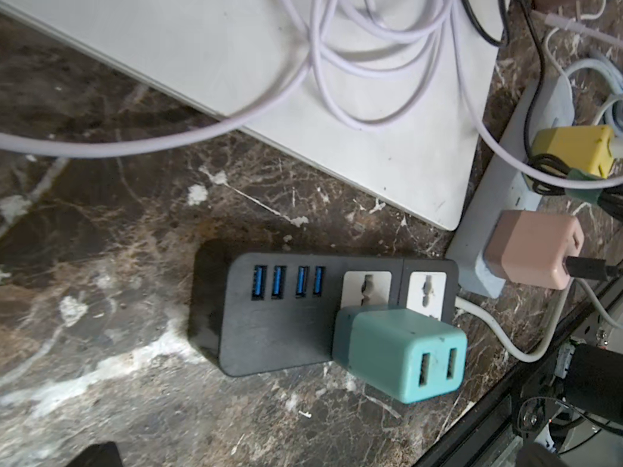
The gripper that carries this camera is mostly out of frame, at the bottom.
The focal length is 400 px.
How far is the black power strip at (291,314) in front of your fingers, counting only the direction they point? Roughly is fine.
about 8 centimeters
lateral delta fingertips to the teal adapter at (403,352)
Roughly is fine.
right by 3 centimeters
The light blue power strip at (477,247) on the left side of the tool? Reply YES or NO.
NO
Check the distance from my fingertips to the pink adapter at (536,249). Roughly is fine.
about 20 centimeters
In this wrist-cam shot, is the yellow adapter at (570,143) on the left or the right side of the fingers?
right
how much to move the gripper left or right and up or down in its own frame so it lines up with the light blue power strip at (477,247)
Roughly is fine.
right by 11 centimeters / down by 4 centimeters
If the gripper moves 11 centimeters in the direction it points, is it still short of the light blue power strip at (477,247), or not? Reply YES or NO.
YES
